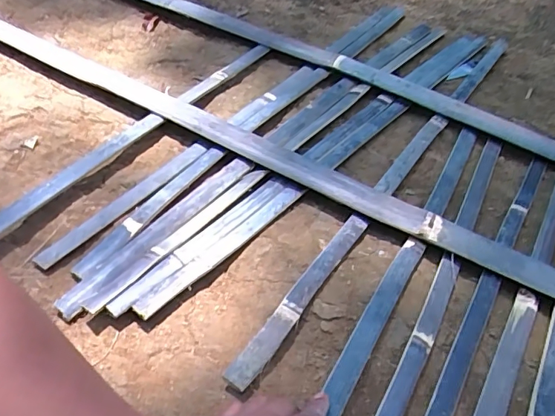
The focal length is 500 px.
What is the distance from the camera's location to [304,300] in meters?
0.54

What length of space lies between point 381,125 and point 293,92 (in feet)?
0.50

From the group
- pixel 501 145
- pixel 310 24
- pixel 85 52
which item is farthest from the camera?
pixel 310 24

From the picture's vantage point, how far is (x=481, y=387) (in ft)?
1.62

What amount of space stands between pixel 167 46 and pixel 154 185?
404 mm

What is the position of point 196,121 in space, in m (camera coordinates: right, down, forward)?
(-0.117, -0.125, 0.717)

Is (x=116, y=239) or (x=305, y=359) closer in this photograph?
(x=305, y=359)

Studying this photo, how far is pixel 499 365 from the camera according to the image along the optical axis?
0.51m

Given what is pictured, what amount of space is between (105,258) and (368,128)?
441mm

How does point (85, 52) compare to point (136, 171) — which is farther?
point (85, 52)

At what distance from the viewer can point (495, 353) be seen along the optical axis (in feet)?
1.69

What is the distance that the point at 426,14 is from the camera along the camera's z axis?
113.6cm

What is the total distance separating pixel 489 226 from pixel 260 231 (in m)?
0.30

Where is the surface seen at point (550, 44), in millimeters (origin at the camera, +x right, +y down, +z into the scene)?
(592, -356, 1079)

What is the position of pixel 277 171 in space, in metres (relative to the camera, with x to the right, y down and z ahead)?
(0.000, -0.049, 0.671)

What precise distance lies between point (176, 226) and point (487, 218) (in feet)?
1.35

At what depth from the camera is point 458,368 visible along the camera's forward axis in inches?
19.81

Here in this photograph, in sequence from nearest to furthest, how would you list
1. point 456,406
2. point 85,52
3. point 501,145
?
point 456,406 → point 501,145 → point 85,52

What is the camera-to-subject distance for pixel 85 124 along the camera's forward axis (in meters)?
0.74

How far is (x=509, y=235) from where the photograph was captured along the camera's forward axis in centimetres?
64.0

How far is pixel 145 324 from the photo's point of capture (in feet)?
1.72

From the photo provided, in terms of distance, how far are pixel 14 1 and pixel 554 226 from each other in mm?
1058

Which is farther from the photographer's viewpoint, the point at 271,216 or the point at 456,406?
the point at 271,216
